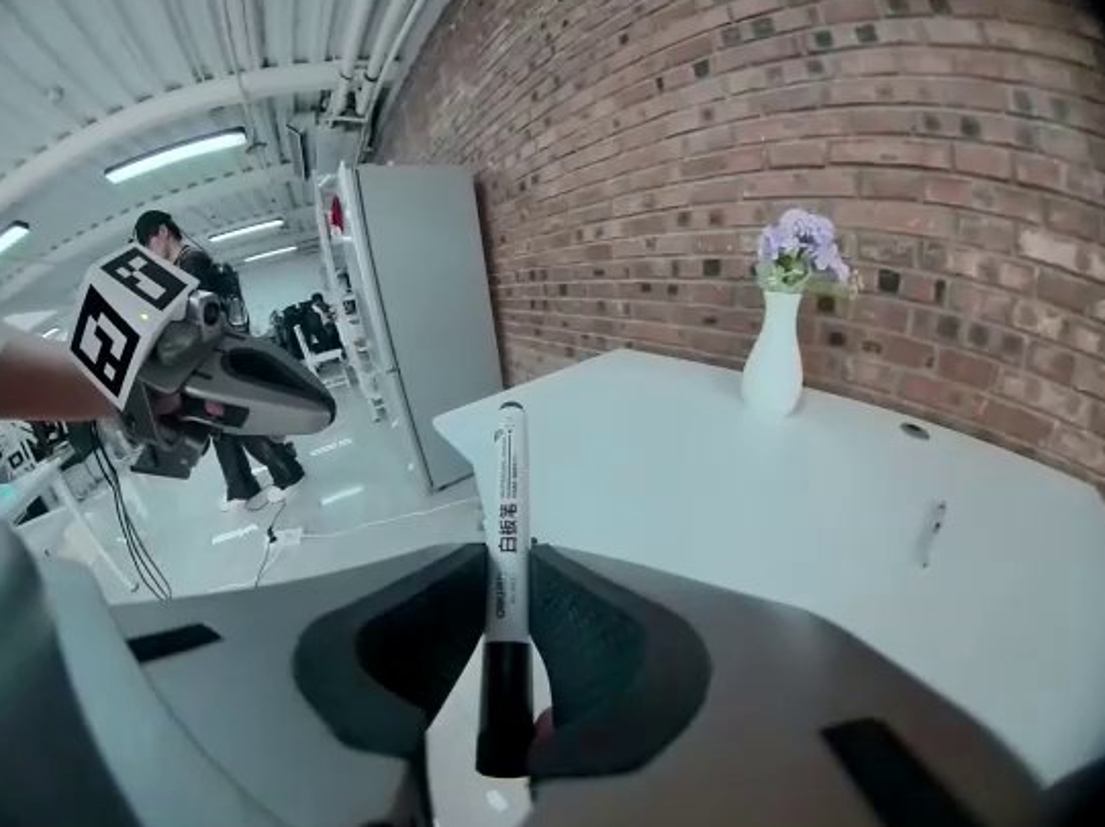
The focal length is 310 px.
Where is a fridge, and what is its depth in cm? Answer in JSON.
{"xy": [413, 244], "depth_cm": 122.6}
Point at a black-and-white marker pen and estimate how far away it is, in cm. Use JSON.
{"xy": [507, 654], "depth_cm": 8.9}
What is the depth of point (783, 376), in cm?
42.4
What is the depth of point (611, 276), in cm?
92.9
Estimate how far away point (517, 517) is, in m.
0.114
